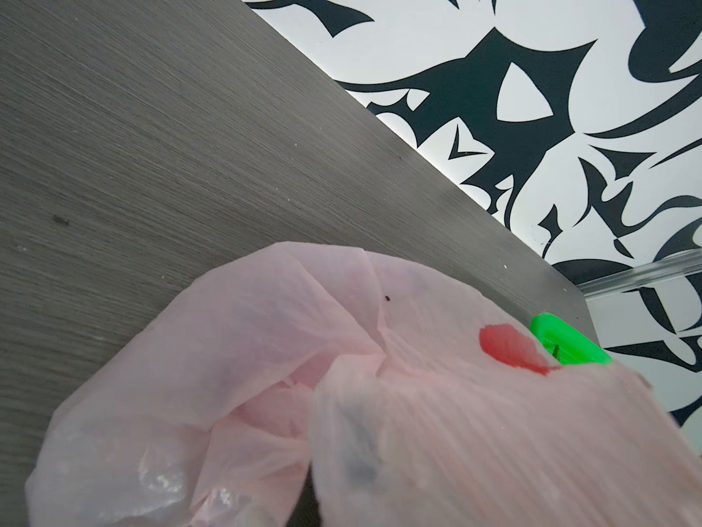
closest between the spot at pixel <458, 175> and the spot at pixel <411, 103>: The spot at pixel <411, 103>.
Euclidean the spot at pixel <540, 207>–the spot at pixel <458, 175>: 203 millimeters.
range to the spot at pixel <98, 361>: 169 millimeters.
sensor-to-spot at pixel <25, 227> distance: 167 millimeters.
